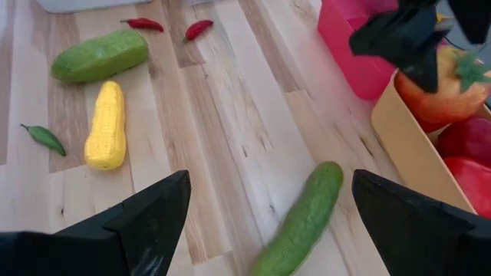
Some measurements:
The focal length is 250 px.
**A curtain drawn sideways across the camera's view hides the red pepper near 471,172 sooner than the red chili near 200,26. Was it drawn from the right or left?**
Right

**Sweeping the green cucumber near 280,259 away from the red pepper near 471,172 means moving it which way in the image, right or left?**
Left

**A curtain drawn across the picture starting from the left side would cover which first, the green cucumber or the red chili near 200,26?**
The red chili

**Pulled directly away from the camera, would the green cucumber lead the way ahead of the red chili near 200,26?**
No

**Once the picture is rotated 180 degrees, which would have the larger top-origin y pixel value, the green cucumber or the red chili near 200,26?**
The red chili

